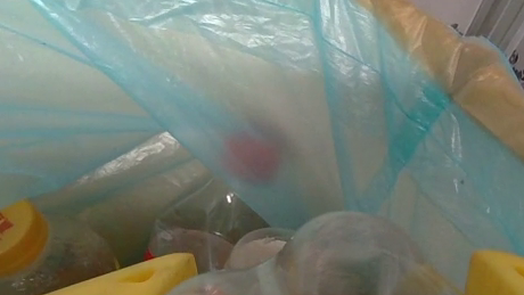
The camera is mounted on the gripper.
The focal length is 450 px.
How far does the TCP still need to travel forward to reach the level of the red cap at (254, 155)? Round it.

4 in

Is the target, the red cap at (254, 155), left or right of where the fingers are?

left

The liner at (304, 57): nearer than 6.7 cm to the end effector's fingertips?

no

